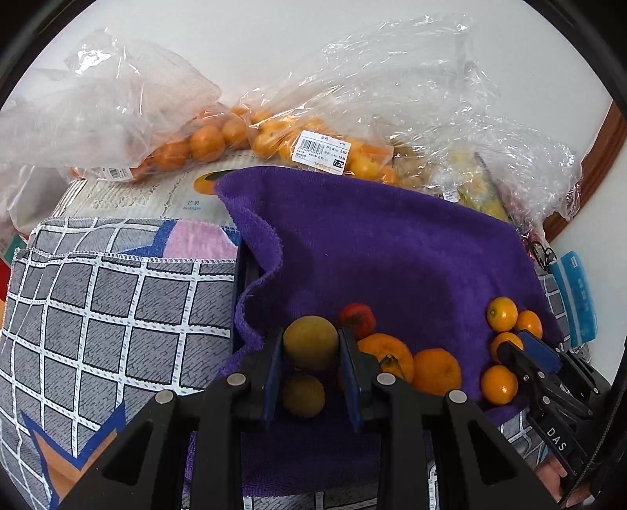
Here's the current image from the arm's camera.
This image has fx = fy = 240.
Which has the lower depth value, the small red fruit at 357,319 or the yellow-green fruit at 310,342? That's the yellow-green fruit.
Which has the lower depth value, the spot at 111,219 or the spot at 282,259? That's the spot at 282,259.
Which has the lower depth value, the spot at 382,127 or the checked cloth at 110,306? That's the checked cloth at 110,306.
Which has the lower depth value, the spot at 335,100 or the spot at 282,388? That's the spot at 282,388.
